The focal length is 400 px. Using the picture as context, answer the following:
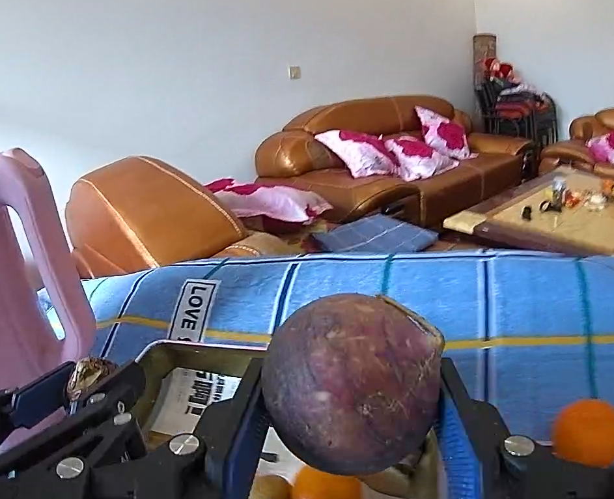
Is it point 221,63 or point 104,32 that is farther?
point 221,63

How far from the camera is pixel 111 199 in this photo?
3.379 feet

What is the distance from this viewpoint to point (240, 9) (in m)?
2.187

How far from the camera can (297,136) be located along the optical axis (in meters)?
2.385

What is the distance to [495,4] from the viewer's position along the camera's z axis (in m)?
3.415

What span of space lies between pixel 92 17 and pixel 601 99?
13.722 ft

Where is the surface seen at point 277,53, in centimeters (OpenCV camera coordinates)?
(-21.8, -129.7, 243.1)

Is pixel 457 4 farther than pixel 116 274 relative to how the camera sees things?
Yes

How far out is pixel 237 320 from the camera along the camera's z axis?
1.033 ft

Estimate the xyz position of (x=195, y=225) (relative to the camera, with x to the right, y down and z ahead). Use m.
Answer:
(-0.289, -0.064, 1.003)

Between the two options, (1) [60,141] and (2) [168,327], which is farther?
(1) [60,141]

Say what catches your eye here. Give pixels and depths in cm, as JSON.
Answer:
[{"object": "round purple fruit", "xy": [353, 392], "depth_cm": 9.0}]

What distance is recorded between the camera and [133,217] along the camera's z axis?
0.988 meters

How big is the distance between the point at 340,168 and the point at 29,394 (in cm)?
223.6

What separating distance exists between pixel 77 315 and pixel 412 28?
12.034ft

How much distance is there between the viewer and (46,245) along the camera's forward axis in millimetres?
219

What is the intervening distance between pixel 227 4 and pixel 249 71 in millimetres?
480

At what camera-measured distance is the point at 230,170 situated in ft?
7.984
